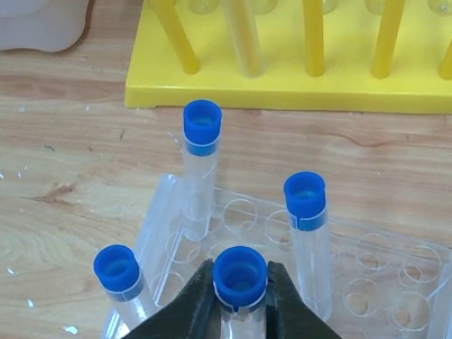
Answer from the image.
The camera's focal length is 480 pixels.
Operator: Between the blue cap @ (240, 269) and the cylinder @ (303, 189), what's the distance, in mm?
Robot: Somewhere around 45 millimetres.
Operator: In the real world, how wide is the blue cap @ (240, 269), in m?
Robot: 0.012 metres, roughly.
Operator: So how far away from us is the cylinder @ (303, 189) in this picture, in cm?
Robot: I'd estimate 15.0 centimetres.
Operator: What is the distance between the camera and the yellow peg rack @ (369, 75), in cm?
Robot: That's 23.7 centimetres.
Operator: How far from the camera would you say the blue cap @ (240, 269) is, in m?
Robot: It's roughly 0.115 metres from the lens.
